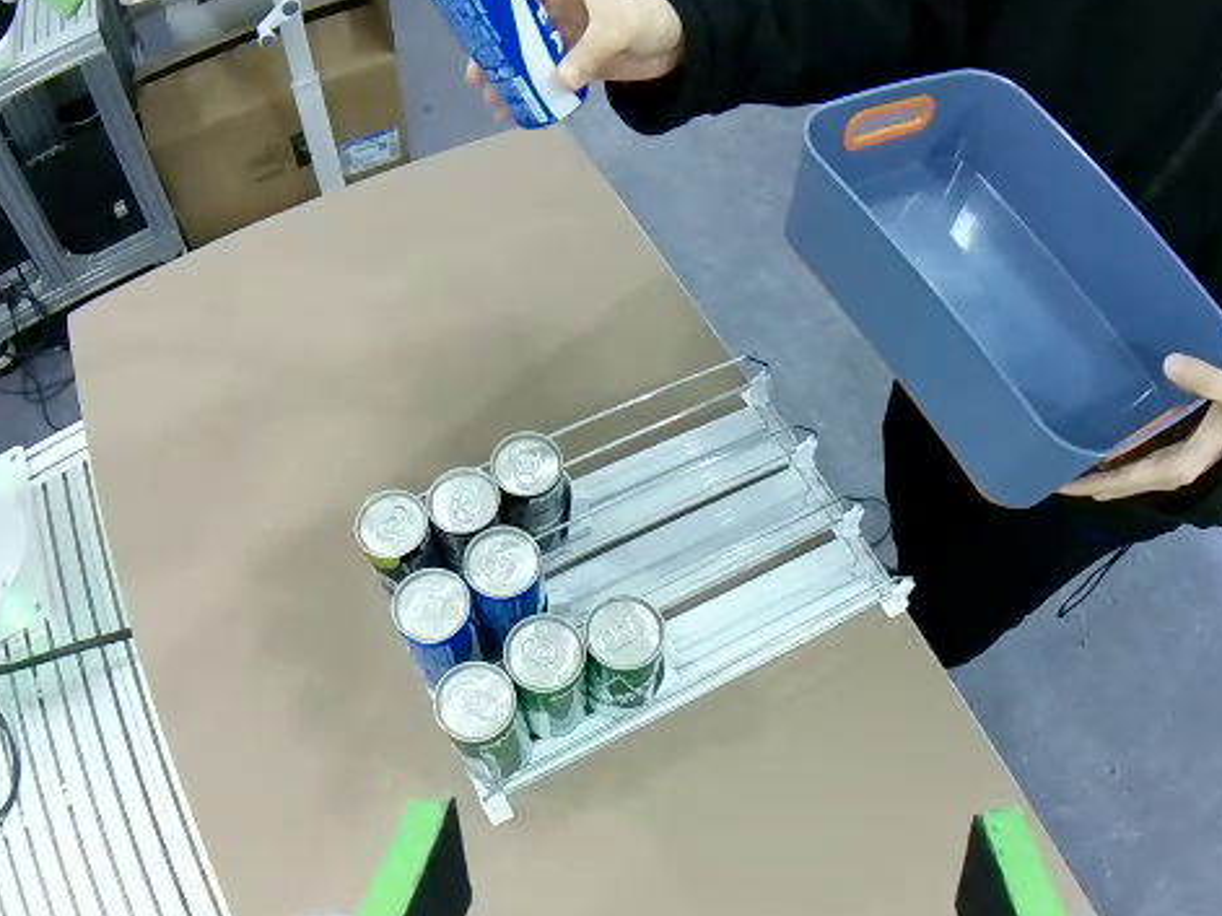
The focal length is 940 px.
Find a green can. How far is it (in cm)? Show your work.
Position in the image: (626, 629)
Endpoints: (587, 653), (662, 653)
Size in pixels = 662 - 587 = 75 px
Real size: about 4.8 cm
Depth = focal length * real size / size in pixels = 940 * 4.8 / 75 = 60.2 cm
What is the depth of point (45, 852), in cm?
72.6
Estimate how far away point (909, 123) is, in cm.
58.8
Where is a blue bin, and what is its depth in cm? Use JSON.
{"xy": [1023, 299], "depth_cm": 62.0}
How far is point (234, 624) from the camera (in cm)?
70.9
